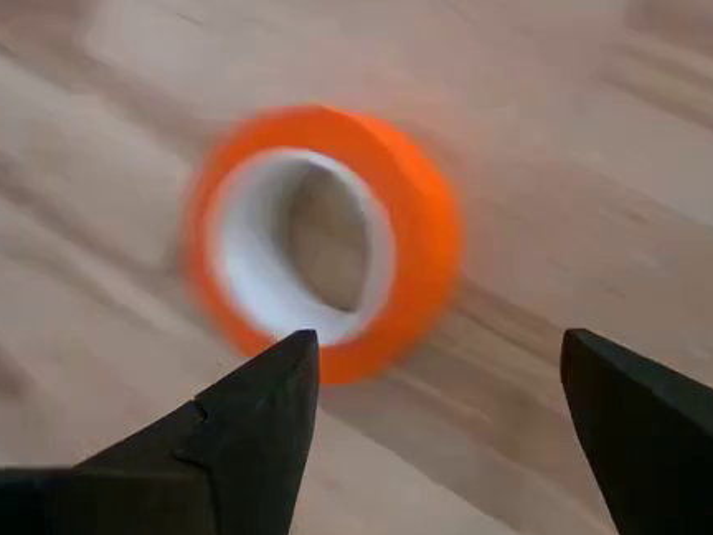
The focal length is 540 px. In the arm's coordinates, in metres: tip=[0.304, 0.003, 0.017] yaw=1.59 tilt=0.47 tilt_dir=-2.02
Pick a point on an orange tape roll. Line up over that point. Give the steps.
Orange tape roll: pixel (301, 139)
Spot straight below the gripper: (491, 316)
Error right in the image ≈ -0.035 m
Error up in the image ≈ 0.043 m
Image right, in the arm's axes = (cos(yaw), sin(yaw)) = (cos(1.59), sin(1.59)) = (-0.019, 1.000)
Image up, in the arm's axes = (-sin(yaw), cos(yaw)) = (-1.000, -0.019)
Move = error right · image right + error up · image up = -0.035 · (-0.019, 1.000) + 0.043 · (-1.000, -0.019) = (-0.042, -0.036) m
New position = tip + move = (0.304, 0.003) + (-0.042, -0.036) = (0.262, -0.033) m
Length of the move = √((-0.042)² + (-0.036)²) = 0.055 m
Already lined up (within 0.02 m)? 0.055 ≥ 0.02, so no
